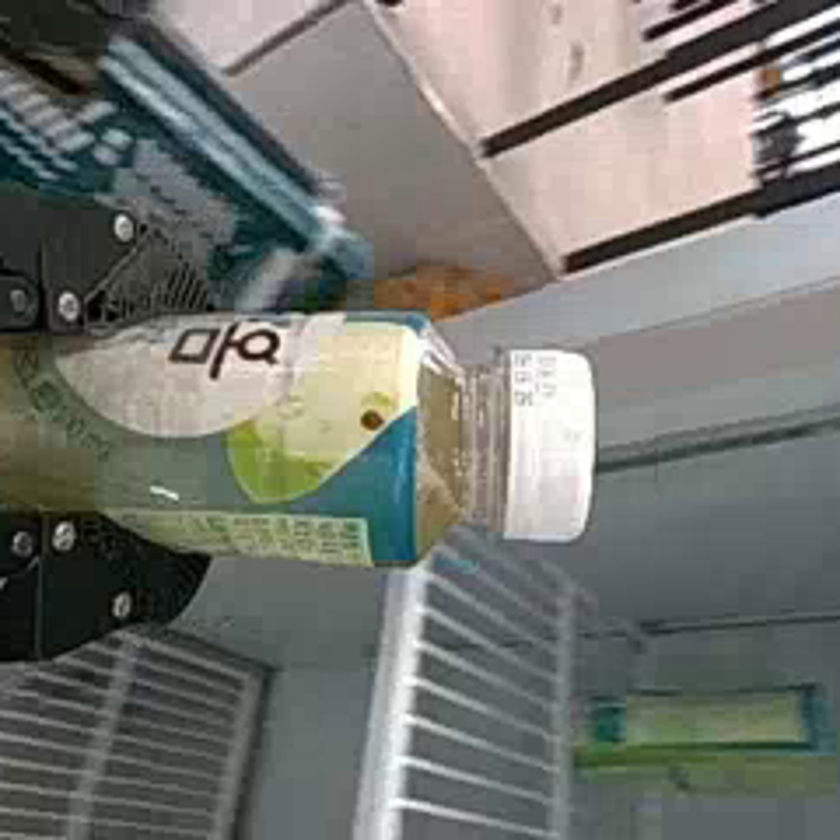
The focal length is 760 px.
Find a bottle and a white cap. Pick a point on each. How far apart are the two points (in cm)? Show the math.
Bottle: pixel (267, 435), depth: about 14.4 cm
White cap: pixel (551, 467), depth: about 14.7 cm
Gap in the image plane: about 5.4 cm
Depth gap = 14.7 - 14.4 = 0.3 cm
Straight-line distance = sqrt(gap in the image plane^2 + depth gap^2) = sqrt(5.4^2 + 0.3^2) = 5.4 cm
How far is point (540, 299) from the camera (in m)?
0.339
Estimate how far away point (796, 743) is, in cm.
38.6
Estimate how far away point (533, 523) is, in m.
0.152
